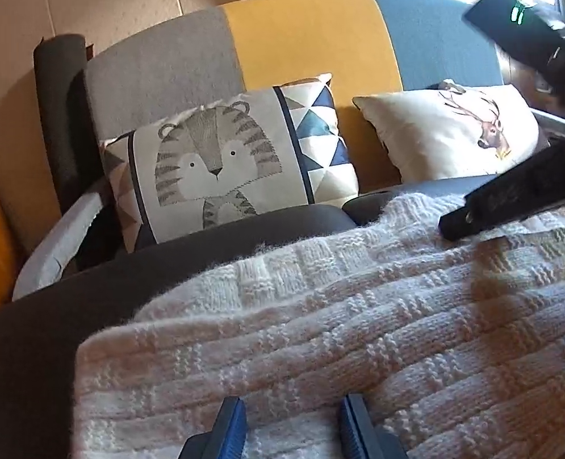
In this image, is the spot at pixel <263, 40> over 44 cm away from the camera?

yes

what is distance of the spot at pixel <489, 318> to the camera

~11.9 cm

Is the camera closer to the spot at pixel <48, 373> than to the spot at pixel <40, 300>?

yes

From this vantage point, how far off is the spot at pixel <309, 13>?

~75.4 cm

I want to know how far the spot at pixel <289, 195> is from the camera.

~68.9 cm

